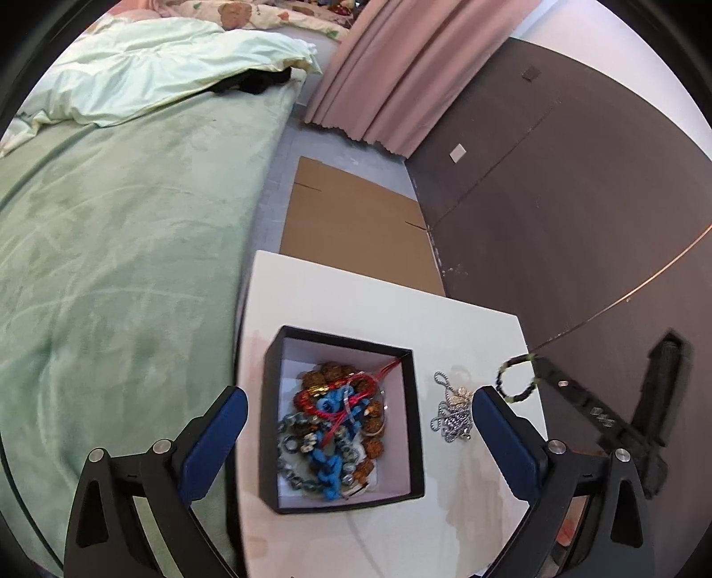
the spot at pixel [295, 89] depth value: 57.4cm
the black box located at [413, 445] depth value: 18.2cm
the spot at pixel [309, 472] depth value: 17.8cm
the spot at pixel [269, 398] depth value: 16.7cm
the spot at pixel [556, 342] depth value: 65.4cm
the spot at pixel [335, 206] depth value: 108.1cm
farther target (the spot at pixel [312, 327], the spot at pixel [322, 335]): the spot at pixel [312, 327]
measured distance the black box located at [413, 445] to the spot at pixel [269, 398]: 10.9cm
